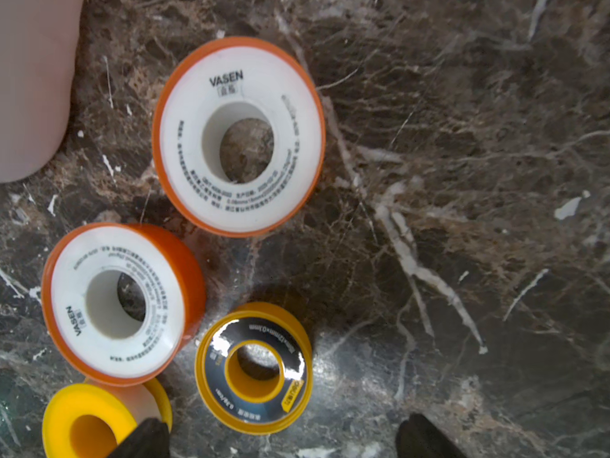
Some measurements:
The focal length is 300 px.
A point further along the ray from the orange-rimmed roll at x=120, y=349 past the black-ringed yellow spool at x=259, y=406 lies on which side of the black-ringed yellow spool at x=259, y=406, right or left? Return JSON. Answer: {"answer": "right"}
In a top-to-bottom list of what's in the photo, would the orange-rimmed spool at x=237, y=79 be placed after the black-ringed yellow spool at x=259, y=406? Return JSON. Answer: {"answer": "no"}
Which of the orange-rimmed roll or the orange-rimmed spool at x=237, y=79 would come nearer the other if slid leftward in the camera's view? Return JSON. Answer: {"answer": "the orange-rimmed spool"}
